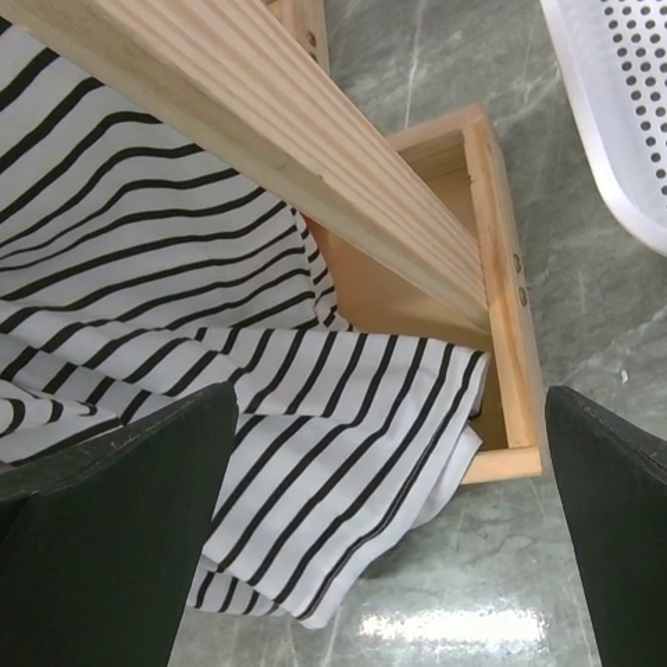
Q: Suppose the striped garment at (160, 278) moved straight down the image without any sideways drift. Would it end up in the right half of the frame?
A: no
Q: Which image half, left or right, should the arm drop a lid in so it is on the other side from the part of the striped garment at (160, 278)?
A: right
